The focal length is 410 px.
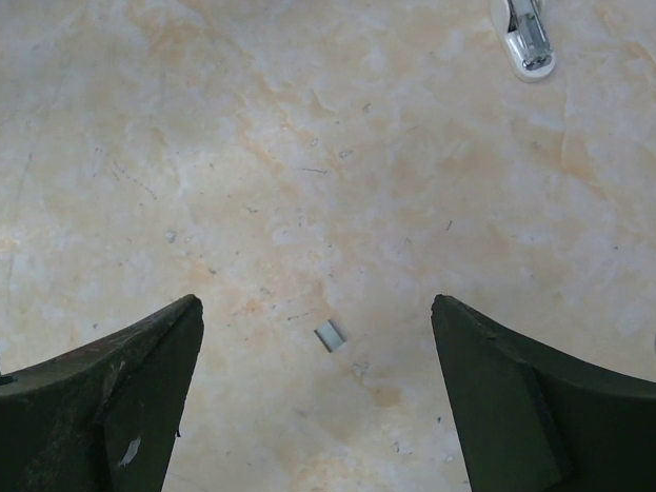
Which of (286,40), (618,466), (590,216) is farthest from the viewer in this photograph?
(286,40)

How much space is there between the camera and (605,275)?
0.27 metres

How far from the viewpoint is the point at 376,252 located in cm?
29.4

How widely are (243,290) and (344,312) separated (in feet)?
0.25

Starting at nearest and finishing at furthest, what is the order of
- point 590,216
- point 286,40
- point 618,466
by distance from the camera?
point 618,466, point 590,216, point 286,40

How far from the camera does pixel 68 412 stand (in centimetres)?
7.0

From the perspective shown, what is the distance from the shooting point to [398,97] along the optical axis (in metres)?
0.30

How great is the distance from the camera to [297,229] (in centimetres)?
30.3

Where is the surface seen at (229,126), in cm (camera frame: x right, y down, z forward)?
(-7.6, -9.2, 31.8)

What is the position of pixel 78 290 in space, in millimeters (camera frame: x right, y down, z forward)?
(-194, 34, 319)

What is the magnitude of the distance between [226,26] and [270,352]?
0.26 metres

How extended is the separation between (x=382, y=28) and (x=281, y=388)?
0.28 metres

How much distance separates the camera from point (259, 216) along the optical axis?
0.31 meters

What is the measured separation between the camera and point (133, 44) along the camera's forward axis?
33.7 cm

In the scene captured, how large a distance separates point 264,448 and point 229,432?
0.03m

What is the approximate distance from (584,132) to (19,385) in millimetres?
333

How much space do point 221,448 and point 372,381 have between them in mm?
118

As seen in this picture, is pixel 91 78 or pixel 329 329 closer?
pixel 329 329

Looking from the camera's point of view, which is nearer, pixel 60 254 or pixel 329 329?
pixel 329 329

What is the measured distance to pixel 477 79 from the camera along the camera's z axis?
11.75 inches

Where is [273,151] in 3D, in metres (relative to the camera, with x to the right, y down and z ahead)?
(-0.041, -0.071, 0.312)

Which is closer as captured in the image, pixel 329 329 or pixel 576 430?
pixel 576 430

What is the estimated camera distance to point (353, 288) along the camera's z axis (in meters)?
0.29
